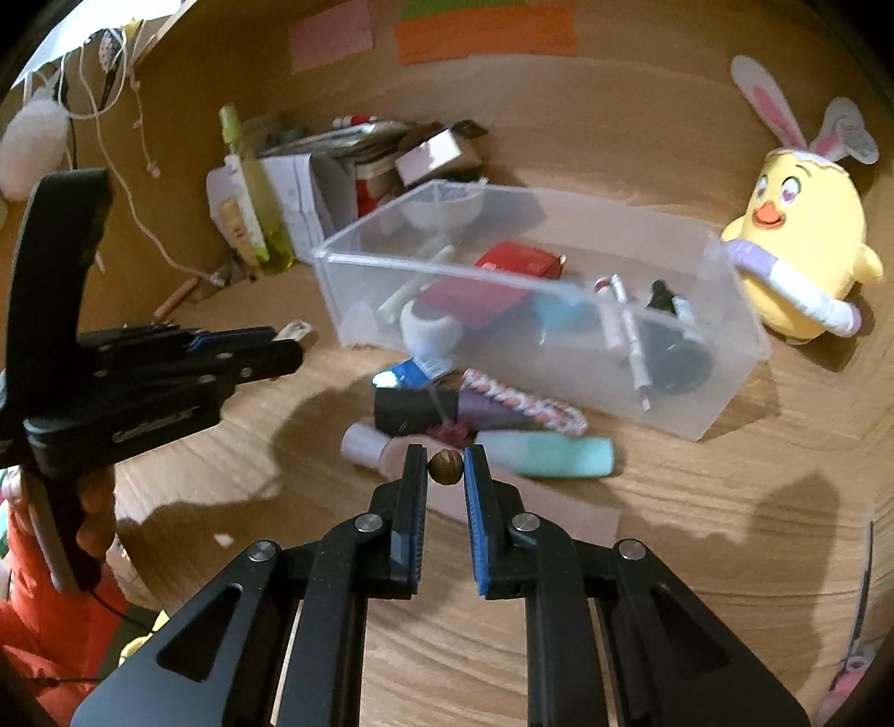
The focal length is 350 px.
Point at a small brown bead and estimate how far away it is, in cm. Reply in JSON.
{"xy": [446, 467], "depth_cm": 11.9}
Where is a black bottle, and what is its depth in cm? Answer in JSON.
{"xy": [414, 409], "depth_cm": 17.4}
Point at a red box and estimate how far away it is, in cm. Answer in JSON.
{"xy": [517, 260], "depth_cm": 25.4}
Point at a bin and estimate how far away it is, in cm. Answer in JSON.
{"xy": [699, 403], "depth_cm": 14.1}
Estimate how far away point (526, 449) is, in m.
0.162
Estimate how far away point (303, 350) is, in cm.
17.7
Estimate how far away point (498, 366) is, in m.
0.197
